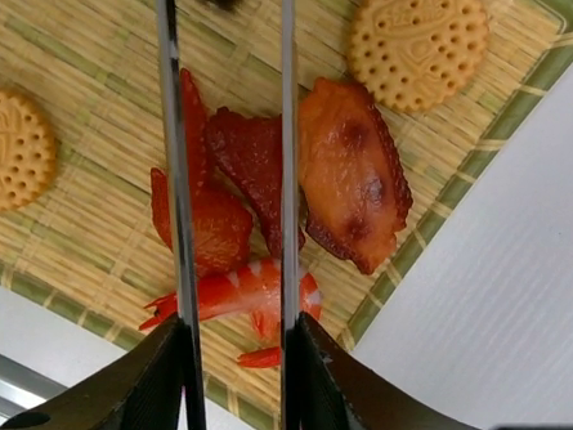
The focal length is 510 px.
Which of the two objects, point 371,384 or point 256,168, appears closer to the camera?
point 371,384

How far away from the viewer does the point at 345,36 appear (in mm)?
197

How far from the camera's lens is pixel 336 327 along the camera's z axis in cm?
22.0

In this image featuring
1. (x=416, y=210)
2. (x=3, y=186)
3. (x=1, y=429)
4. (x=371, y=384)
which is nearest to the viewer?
(x=1, y=429)

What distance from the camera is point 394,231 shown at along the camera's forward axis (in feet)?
0.670

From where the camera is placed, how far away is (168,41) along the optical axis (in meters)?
0.193

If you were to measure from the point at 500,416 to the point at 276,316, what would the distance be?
0.421 feet

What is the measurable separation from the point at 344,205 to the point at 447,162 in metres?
0.048

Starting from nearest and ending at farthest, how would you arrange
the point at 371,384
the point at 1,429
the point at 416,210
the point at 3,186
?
the point at 1,429 → the point at 371,384 → the point at 3,186 → the point at 416,210

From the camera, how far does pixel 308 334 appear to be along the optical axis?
0.122 m

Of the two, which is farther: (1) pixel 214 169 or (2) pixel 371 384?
(1) pixel 214 169

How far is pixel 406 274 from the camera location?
225 millimetres

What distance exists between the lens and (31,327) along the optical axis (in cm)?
22.1

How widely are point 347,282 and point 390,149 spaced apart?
6.0cm

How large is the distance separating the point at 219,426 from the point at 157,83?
6.35 inches

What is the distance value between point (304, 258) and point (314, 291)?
15 millimetres

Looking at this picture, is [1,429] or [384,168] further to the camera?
[384,168]

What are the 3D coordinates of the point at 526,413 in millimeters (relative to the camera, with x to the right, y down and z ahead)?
(117, 98, 247)

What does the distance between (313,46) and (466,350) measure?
6.00 inches

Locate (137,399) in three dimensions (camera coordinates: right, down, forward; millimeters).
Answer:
(-25, 31, 81)

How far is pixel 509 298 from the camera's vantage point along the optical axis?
23.2cm

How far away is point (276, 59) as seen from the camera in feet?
0.652

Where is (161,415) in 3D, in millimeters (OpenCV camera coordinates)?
(-25, 40, 97)
